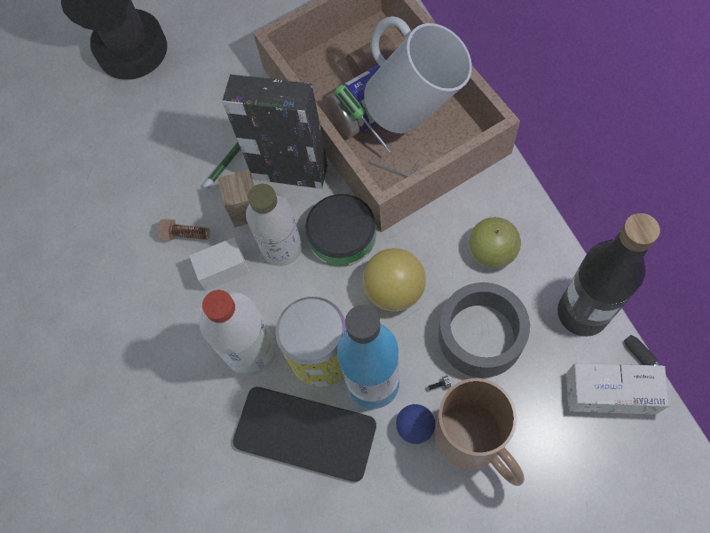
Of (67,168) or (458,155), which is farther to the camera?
(67,168)

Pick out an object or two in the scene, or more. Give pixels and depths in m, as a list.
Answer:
- can [341, 229]: 0.882 m
- ball [415, 424]: 0.782 m
- bottle [608, 277]: 0.708 m
- box [277, 130]: 0.828 m

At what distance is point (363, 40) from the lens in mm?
1024

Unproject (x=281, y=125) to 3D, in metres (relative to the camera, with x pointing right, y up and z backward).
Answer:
(-0.081, 0.156, -0.817)

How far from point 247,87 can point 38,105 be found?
1.292ft

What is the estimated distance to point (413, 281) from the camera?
2.692 ft

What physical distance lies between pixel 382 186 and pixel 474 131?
0.143 metres

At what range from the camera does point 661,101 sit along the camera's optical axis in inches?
47.24

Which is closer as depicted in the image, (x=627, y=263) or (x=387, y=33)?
(x=627, y=263)

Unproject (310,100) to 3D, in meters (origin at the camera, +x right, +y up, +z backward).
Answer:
(-0.049, 0.180, -0.798)

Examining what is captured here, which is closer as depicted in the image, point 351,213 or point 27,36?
point 351,213

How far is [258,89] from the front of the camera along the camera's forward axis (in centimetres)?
79.6

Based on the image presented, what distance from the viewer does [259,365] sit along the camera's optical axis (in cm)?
83.4

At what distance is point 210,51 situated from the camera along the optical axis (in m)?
1.037

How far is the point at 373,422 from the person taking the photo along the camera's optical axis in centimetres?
82.0

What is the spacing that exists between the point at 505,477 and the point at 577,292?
206mm

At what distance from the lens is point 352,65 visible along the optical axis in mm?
978

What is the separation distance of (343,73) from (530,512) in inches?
23.83
